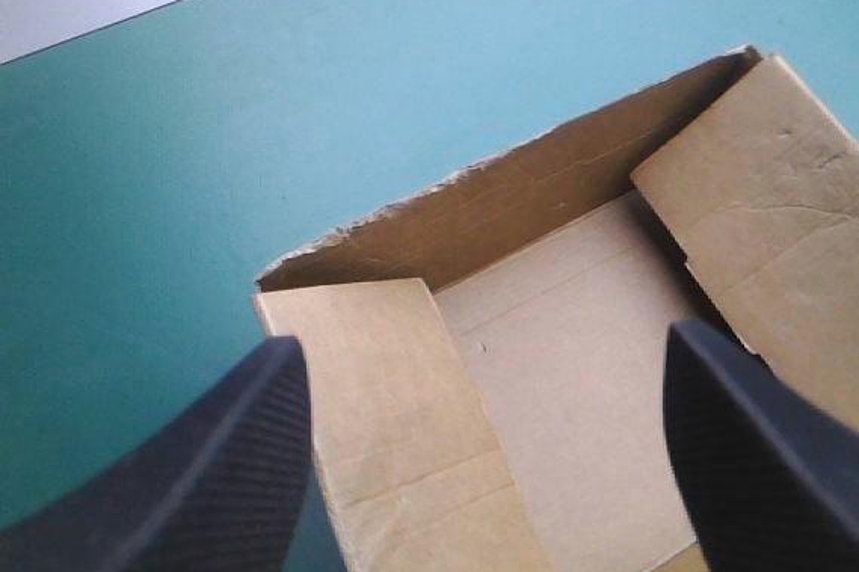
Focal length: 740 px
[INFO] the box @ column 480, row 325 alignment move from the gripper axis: 0.003 meters to the right and 0.151 meters down
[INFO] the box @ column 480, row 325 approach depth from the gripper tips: 0.265 meters
